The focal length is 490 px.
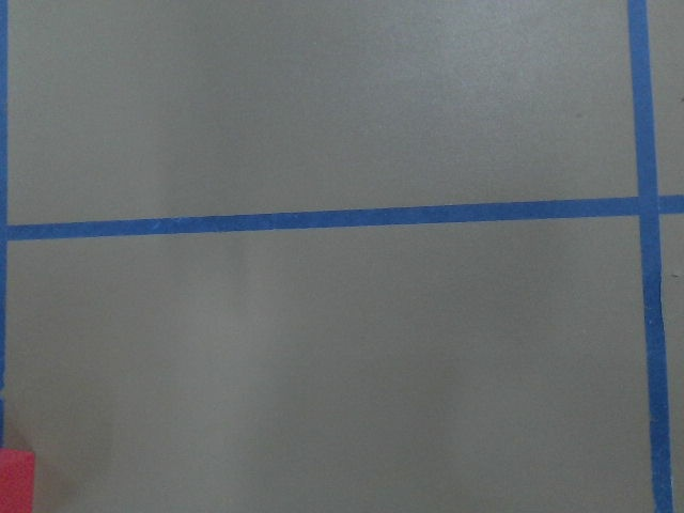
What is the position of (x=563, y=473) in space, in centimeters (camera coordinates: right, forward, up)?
(12.1, 26.8, -12.0)

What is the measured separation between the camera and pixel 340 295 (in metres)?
0.29

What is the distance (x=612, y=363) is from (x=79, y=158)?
34.2 cm

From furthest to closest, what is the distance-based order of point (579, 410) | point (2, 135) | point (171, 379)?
point (2, 135) → point (171, 379) → point (579, 410)

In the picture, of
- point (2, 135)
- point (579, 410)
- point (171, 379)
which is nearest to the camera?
point (579, 410)

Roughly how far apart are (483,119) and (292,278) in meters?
0.14

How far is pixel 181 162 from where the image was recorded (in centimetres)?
30.7

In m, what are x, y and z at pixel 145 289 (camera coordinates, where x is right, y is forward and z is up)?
(-0.122, 0.307, -0.021)

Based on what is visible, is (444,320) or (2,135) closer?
(444,320)

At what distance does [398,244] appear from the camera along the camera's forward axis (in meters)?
0.29

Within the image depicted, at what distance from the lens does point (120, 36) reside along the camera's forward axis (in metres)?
0.32

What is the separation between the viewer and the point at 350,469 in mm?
284

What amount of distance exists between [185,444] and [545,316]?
0.735 ft

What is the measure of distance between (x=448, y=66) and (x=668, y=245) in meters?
0.16

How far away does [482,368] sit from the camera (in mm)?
277

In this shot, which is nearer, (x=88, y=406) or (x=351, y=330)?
(x=351, y=330)

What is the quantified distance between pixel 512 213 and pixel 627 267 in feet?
0.22

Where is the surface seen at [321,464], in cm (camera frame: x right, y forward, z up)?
(-1.2, 28.7, -12.2)

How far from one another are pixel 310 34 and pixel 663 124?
20.7cm

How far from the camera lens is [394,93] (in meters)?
0.29

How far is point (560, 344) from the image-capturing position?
0.27 metres

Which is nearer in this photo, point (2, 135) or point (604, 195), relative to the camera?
point (604, 195)

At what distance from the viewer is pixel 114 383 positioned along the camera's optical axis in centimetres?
30.6
